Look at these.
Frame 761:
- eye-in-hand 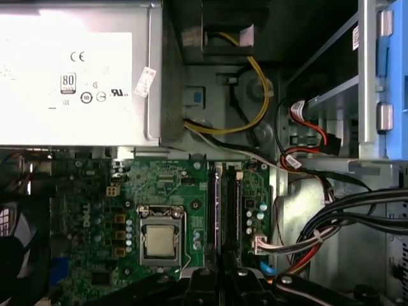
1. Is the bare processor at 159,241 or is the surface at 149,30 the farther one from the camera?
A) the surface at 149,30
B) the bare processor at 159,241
B
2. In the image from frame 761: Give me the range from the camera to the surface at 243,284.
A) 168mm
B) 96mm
B
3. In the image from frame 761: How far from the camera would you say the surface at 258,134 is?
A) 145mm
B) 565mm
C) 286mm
C
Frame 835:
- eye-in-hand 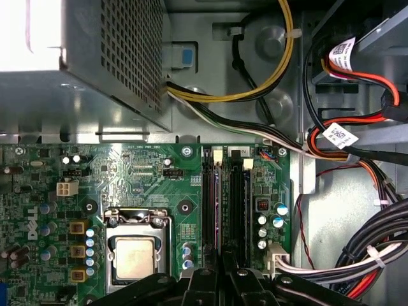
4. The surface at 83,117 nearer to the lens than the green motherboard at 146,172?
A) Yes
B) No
A
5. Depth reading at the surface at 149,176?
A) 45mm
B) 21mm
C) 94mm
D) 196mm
D
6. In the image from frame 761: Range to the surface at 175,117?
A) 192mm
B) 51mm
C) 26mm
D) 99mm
A
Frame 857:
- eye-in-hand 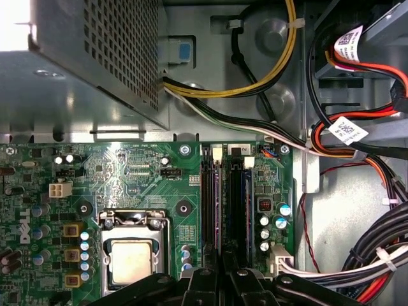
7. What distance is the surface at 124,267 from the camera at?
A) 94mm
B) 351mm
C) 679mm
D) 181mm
D
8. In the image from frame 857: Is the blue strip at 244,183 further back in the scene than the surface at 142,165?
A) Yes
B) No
B
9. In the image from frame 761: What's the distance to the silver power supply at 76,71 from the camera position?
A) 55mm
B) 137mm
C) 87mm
B
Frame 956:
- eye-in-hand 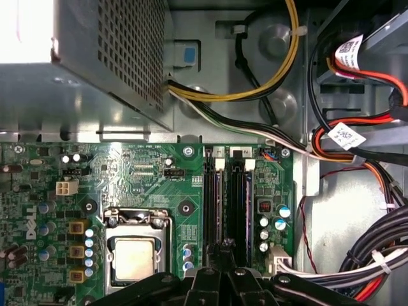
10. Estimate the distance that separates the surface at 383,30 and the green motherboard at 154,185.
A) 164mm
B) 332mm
A
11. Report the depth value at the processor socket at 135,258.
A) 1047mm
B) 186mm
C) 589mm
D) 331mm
B
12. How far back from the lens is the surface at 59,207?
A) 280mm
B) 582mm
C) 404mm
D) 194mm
D
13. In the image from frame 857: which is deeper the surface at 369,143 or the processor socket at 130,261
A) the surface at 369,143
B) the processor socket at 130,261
B
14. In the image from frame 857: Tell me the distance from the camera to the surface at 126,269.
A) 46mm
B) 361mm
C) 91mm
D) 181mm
D
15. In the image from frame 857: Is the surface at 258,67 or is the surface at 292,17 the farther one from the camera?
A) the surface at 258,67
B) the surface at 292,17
A
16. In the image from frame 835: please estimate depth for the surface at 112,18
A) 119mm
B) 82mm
B
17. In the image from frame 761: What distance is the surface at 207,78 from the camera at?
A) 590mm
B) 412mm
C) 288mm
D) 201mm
C
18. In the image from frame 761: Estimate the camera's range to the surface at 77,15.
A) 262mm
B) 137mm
B
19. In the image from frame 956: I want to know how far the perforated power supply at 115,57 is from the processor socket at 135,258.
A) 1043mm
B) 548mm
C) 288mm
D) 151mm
D
